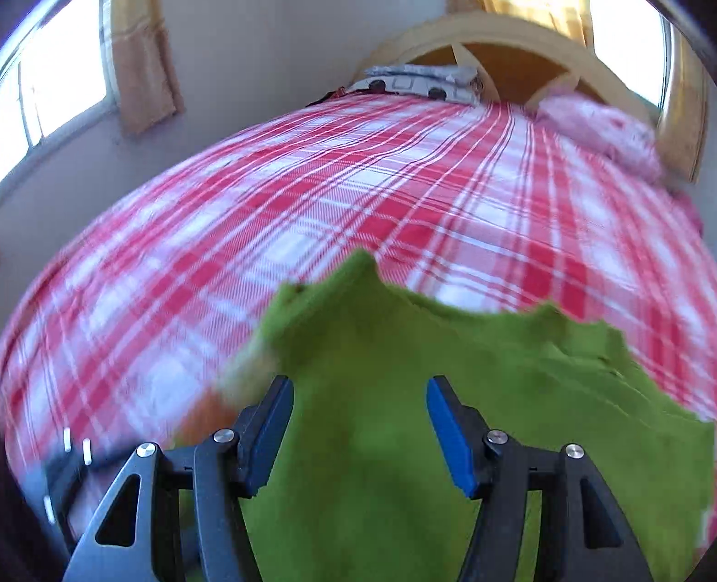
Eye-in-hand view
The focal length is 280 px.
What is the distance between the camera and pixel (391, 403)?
The camera is 0.133 m from pixel (391, 403).
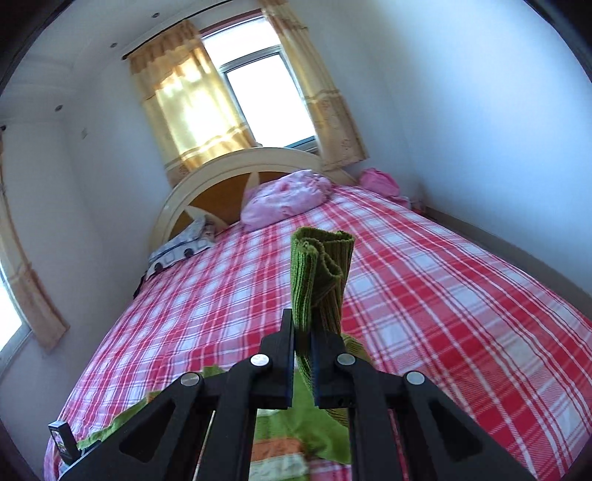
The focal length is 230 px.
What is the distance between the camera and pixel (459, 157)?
The camera is 1.110 m from pixel (459, 157).
